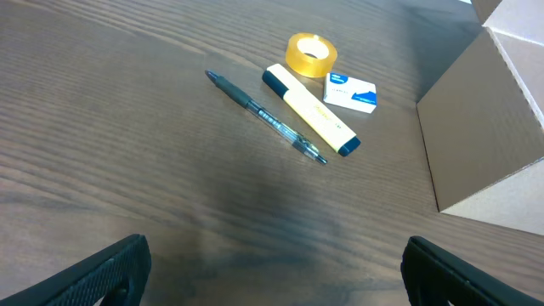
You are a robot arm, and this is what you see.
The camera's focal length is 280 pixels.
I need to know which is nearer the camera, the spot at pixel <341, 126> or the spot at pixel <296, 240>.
The spot at pixel <296, 240>.
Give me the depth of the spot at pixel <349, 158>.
Approx. 253 millimeters.
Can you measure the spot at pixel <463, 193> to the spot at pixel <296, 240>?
Approx. 142 millimeters.
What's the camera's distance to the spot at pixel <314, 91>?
Approx. 291 millimeters.
